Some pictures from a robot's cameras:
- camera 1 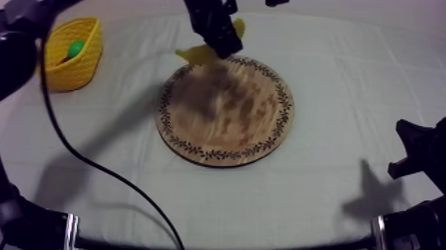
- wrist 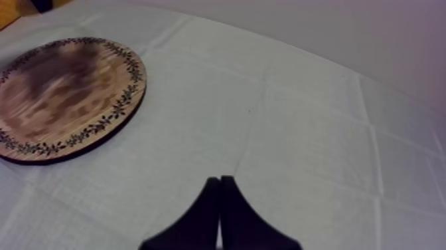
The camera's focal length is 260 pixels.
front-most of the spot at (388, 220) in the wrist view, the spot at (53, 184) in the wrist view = the spot at (53, 184) in the wrist view
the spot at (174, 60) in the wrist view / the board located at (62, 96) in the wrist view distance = 8.2 inches
